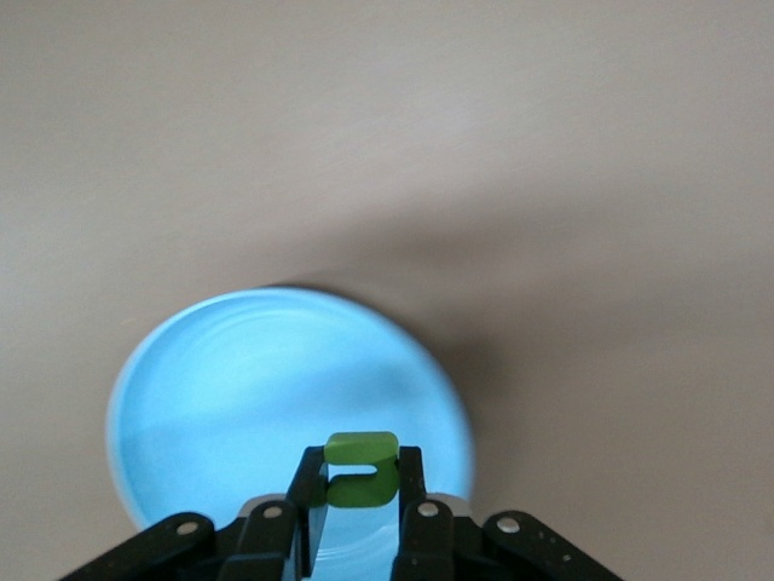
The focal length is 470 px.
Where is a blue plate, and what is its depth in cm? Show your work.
Pixel: (250, 375)
Opposite edges: (108, 424), (449, 382)
Size in the image = √((449 - 108)² + (424 - 382)²) = 344 px
Actual size ≈ 18.5 cm
Distance from the camera = focal length · actual size / size in the image = 470 · 18.5 / 344 = 25.3 cm
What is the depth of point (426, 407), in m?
0.25
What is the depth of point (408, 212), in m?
0.24
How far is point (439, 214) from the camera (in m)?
0.24
